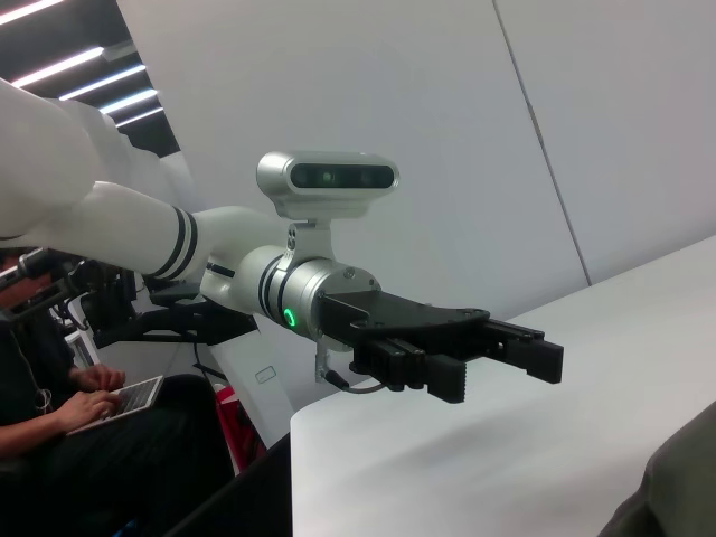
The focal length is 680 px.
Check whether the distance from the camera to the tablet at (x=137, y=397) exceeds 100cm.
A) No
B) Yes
B
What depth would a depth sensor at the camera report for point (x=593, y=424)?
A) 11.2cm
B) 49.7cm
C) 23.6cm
B
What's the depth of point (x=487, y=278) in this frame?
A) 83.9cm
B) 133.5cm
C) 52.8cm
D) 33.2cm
A
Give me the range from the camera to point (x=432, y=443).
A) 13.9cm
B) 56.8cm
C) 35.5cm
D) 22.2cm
B
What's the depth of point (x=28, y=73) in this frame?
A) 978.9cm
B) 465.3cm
B
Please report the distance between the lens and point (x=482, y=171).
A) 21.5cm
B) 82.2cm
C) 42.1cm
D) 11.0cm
B
